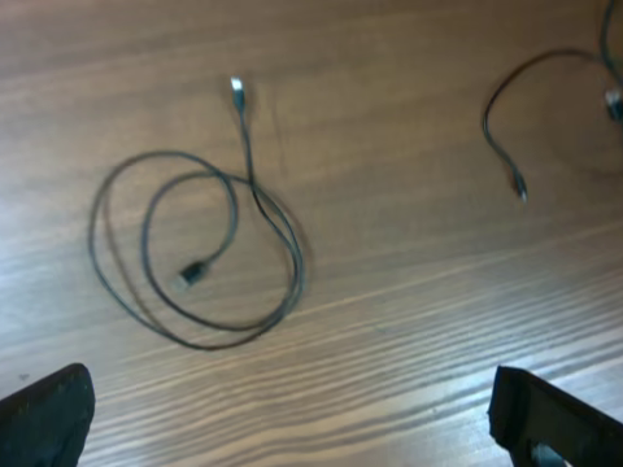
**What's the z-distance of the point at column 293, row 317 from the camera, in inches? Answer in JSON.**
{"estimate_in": 15.8}

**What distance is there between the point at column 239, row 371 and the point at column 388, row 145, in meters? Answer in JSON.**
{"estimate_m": 0.260}

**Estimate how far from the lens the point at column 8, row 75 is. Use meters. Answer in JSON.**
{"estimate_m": 0.365}

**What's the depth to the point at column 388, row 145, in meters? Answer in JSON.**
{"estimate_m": 0.414}

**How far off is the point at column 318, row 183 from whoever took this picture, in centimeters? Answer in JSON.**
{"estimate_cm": 40.5}

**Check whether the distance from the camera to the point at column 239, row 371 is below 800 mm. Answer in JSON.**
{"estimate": true}

